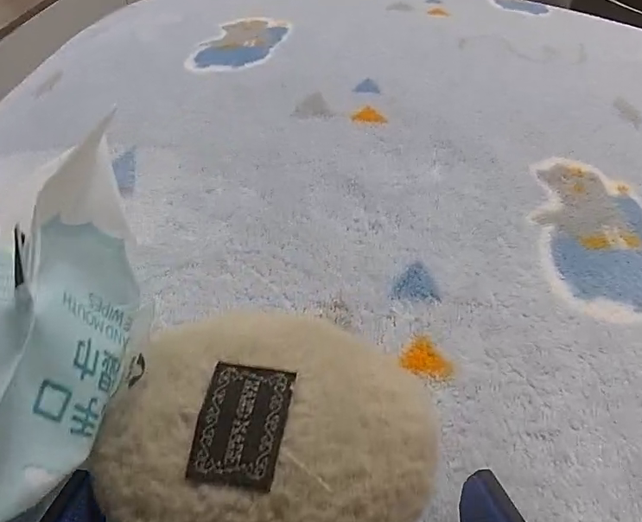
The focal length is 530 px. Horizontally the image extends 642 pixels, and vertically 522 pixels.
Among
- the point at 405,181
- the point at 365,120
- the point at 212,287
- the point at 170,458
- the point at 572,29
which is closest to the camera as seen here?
the point at 170,458

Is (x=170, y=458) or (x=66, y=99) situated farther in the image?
(x=66, y=99)

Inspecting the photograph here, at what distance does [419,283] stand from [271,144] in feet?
0.32

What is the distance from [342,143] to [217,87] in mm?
89

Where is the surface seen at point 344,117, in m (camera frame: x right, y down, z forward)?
(0.011, -0.068, 0.245)

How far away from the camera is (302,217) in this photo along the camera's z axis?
195mm

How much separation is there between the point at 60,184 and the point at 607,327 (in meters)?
0.16

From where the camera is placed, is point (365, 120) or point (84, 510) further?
point (365, 120)

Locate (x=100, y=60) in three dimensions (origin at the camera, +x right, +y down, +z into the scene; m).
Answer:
(-0.146, -0.143, 0.325)

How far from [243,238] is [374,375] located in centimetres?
9.9

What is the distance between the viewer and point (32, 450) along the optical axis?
70 mm

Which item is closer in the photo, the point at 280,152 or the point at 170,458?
the point at 170,458

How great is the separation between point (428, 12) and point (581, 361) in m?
0.29

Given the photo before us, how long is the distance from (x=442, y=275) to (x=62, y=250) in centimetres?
12.5

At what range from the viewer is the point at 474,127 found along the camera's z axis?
0.779 ft

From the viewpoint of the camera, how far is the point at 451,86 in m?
0.27

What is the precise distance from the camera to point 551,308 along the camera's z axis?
6.39 inches

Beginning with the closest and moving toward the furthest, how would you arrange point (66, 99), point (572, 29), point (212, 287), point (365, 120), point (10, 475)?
point (10, 475), point (212, 287), point (365, 120), point (66, 99), point (572, 29)

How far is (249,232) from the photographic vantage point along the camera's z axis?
0.19 meters

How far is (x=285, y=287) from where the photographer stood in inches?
6.73

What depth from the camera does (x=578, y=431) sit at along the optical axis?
131 millimetres

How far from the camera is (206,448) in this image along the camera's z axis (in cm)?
9.0

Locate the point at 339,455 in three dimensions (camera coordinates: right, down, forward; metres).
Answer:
(0.003, 0.034, 0.089)
